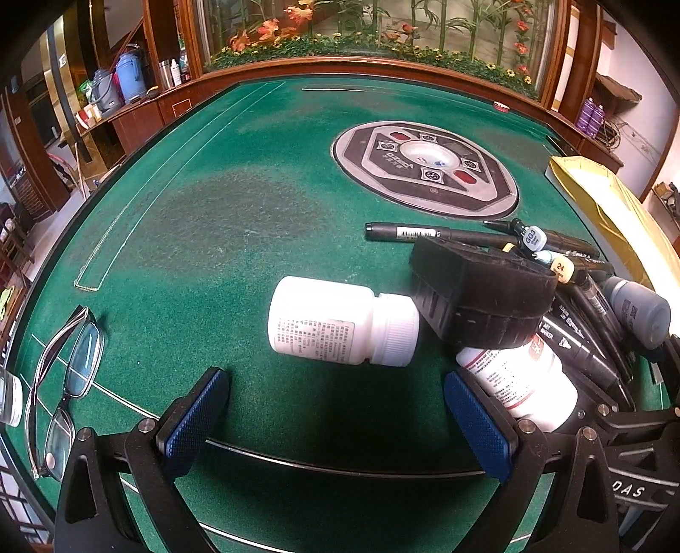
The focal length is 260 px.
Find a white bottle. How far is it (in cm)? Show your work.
Location: (317, 319)
Edges: (269, 312), (417, 334)
Size in pixels = sqrt((417 - 269)**2 + (334 - 312)**2) = 150 px
Physical size ~ 5.8 cm
Distance = focal length * physical size / size in pixels = 260 * 5.8 / 150 = 10.1 cm
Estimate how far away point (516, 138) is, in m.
0.300
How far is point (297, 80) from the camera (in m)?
0.435
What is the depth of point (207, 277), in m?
0.146
